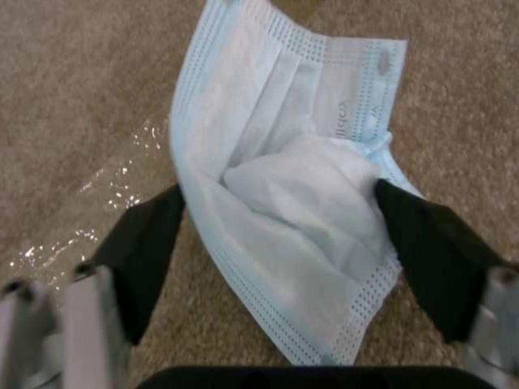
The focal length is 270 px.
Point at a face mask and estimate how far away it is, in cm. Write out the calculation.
Location: (272, 95)
Endpoints: (180, 182), (407, 182)
Apparent span = 407 - 180 = 227 px
Real span ~ 11.7 cm
Depth = focal length * real span / apparent span = 270 * 11.7 / 227 = 13.9 cm
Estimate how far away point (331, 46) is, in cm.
14.6
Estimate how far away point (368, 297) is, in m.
0.119
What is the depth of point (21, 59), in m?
0.215
